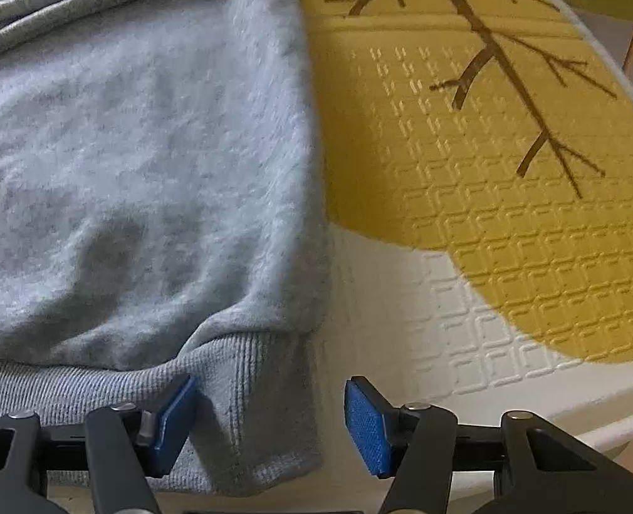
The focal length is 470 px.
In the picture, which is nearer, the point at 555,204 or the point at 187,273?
the point at 187,273

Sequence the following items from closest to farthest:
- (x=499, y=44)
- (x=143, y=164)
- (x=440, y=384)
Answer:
(x=440, y=384) → (x=143, y=164) → (x=499, y=44)

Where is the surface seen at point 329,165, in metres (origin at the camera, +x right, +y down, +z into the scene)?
(0.007, -0.048, 0.241)

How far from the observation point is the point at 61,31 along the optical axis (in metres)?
0.310

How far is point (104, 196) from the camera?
216mm

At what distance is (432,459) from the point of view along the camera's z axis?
74mm

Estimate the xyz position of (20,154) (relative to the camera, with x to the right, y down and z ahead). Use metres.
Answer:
(-0.179, -0.066, 0.242)

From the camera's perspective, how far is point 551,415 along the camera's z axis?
183 millimetres

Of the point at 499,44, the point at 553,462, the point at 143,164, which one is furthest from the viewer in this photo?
the point at 499,44

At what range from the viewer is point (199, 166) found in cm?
23.2

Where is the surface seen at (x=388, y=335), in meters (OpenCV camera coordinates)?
(0.031, 0.033, 0.197)

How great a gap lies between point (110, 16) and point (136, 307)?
0.266 meters

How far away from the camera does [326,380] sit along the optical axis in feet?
0.610

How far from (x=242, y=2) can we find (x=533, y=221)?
24.3 cm

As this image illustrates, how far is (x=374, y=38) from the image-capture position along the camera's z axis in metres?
0.302

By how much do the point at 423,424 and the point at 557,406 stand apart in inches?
5.34

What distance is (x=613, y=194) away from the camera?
0.244m

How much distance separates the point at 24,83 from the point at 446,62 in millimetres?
298

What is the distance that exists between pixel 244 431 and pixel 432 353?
9.4 centimetres

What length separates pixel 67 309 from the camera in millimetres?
186

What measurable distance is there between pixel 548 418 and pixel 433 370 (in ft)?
0.196

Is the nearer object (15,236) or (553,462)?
(553,462)
